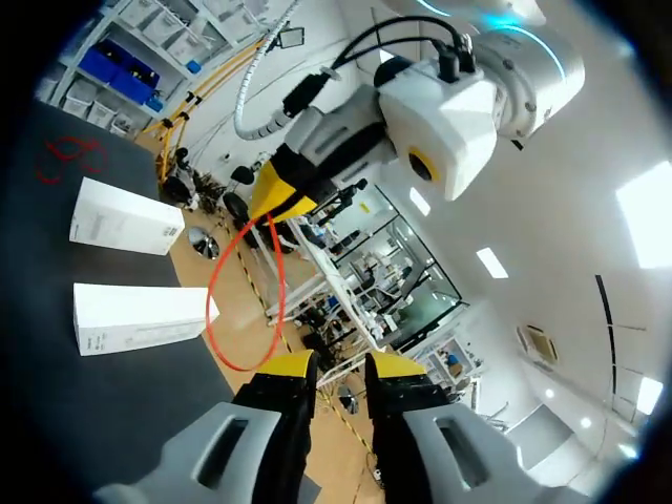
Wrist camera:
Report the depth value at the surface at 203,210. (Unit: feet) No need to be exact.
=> around 7 feet
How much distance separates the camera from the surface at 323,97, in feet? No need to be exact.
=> around 8 feet
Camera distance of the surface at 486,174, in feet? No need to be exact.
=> around 7 feet
